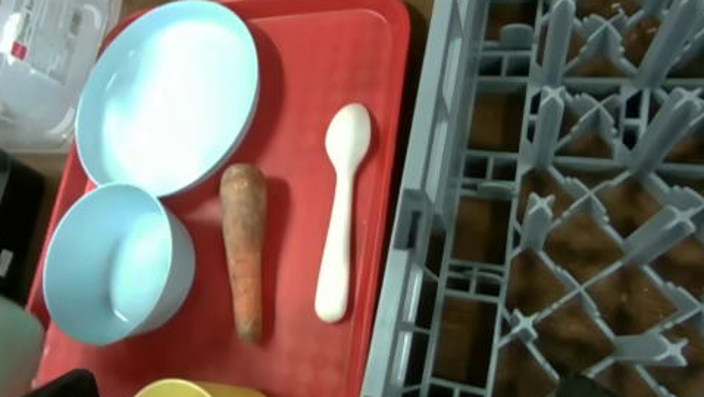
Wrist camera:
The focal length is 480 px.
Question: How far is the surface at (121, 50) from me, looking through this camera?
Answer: Maybe 43.8 cm.

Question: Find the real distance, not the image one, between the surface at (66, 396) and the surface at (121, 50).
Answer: Close to 43.2 cm.

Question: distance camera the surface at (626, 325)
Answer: I'd say 27.0 cm.

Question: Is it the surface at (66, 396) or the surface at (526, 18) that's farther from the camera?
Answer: The surface at (526, 18) lies farther out.

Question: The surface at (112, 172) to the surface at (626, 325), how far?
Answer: Just about 39.9 cm.

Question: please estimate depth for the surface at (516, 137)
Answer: 31.6 cm from the camera.

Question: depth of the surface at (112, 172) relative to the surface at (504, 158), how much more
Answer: 10.3 cm behind.

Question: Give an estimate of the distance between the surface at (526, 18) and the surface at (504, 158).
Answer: About 10.4 cm apart.

